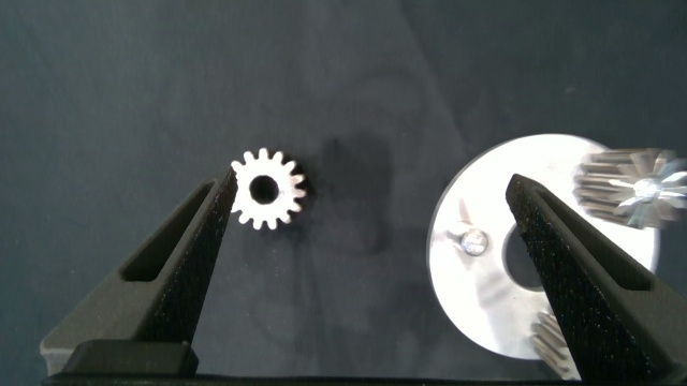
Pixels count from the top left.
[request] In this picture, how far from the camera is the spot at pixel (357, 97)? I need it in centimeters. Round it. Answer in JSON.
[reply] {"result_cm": 20}
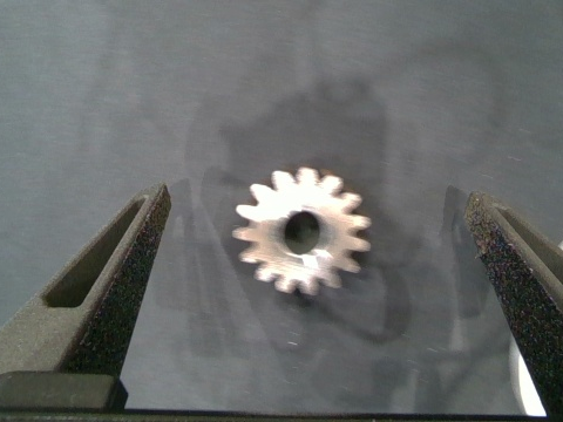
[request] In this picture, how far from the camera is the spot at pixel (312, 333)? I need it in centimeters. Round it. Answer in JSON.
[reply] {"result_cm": 16}
